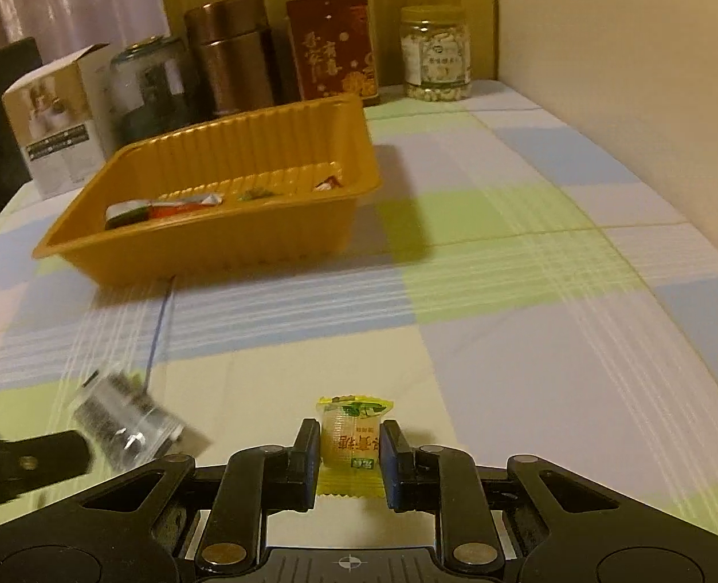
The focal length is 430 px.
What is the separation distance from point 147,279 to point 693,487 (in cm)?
39.6

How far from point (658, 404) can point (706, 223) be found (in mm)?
226

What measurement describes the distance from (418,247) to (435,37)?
372mm

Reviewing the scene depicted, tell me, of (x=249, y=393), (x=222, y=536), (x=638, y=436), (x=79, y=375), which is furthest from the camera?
(x=79, y=375)

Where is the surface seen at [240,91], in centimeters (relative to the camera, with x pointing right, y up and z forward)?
(-15.4, 26.8, 51.0)

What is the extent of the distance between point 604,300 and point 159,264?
0.320 m

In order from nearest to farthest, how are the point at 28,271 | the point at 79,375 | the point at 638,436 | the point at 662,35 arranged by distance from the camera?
the point at 638,436, the point at 79,375, the point at 662,35, the point at 28,271

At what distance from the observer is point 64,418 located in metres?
0.223

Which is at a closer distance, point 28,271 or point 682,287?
point 682,287

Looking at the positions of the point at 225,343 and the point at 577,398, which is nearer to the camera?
the point at 577,398

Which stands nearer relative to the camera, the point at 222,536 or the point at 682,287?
the point at 222,536

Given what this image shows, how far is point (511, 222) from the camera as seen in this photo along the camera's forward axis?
1.074 ft

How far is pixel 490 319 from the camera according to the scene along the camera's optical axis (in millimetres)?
253

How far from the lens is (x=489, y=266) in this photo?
289mm

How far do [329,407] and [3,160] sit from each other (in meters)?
0.886

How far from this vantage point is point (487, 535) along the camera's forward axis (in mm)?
59

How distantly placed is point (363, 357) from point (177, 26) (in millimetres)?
574

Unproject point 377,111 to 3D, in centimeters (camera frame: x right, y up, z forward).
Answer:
(2.6, 24.4, 54.4)

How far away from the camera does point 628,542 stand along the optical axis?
1.96 inches

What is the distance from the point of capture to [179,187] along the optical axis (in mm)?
435

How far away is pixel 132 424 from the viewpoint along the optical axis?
0.193 m

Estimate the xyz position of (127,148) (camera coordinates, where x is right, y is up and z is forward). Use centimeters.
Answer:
(-25.5, 16.4, 40.8)

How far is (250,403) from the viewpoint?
225 mm
